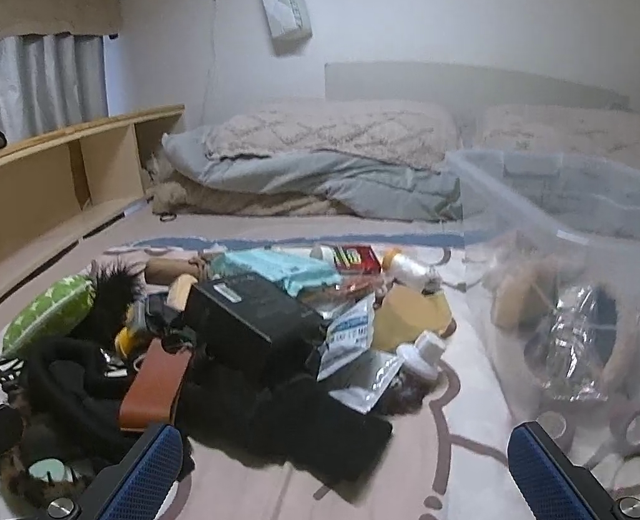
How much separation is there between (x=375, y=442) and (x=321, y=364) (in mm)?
99

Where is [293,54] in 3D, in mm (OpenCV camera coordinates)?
(-106, -745, 1249)

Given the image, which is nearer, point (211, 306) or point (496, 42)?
point (211, 306)

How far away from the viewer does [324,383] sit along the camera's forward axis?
1.102 feet

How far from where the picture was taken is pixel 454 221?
2.832 ft

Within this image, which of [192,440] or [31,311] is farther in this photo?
[31,311]

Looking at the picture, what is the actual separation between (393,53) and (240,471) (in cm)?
131.9

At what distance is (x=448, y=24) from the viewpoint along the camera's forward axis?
1108 mm

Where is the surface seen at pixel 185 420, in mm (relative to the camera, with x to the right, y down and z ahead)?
(-123, 139, 309)

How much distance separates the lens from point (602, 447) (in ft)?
0.788

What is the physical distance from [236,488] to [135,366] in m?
0.155

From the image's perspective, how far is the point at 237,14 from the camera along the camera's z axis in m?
1.206

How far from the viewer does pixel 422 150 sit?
890mm

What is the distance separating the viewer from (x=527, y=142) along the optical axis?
86.2cm

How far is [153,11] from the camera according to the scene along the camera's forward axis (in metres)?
1.230

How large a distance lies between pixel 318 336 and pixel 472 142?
0.791 meters

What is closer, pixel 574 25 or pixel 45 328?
pixel 45 328
